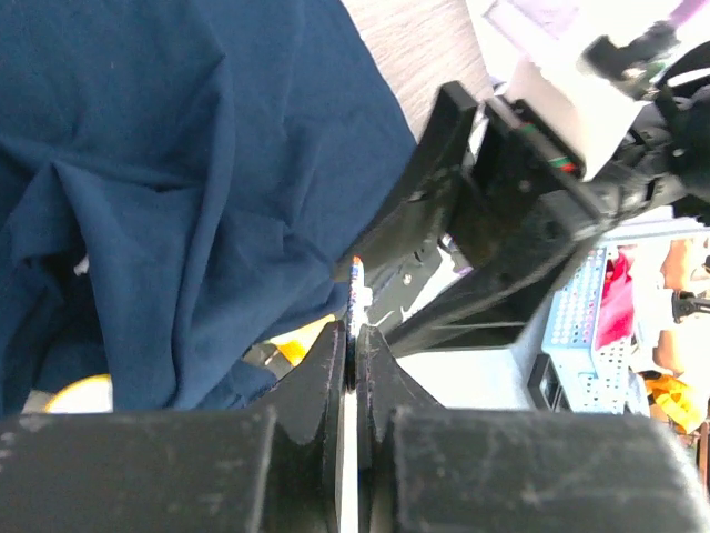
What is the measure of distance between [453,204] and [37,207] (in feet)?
0.692

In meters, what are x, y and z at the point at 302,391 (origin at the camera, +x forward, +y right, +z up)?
(0.085, -0.009, -0.022)

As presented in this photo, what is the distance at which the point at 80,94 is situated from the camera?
0.912 ft

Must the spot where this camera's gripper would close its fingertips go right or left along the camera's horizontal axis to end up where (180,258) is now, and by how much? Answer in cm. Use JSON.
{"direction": "left", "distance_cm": 7.6}

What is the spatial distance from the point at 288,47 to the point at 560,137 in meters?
0.283

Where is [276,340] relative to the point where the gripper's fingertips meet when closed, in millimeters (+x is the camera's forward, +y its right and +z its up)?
(196, -53, -34)

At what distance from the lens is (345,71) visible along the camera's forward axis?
466mm

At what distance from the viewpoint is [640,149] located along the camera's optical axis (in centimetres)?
22.6

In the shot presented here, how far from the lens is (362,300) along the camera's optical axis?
0.140 metres

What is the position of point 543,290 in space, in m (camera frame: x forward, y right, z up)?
(0.219, 0.086, -0.011)

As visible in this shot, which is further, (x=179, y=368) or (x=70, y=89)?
(x=70, y=89)

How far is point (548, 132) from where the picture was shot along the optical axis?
206 mm

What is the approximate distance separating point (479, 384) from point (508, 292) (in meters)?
0.457

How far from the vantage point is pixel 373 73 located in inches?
19.73

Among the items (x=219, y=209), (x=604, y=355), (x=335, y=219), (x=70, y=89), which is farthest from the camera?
(x=604, y=355)

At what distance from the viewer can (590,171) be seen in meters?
0.196

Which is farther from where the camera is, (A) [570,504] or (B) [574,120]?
(B) [574,120]

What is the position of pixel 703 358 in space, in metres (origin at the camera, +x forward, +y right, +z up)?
(1.433, 1.056, -0.277)

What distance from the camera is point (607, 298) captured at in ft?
2.950

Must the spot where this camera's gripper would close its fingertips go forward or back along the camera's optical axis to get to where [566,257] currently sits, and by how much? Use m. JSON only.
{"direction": "forward", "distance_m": 0.048}

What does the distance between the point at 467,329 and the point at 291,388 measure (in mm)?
178

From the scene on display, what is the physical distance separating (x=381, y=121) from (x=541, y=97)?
0.317 meters

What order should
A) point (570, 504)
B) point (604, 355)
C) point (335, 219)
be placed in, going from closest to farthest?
point (570, 504)
point (335, 219)
point (604, 355)

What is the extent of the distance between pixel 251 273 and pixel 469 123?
0.137 m

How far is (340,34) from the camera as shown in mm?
465

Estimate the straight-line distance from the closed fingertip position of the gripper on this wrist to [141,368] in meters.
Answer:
0.089

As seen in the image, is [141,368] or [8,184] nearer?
[141,368]
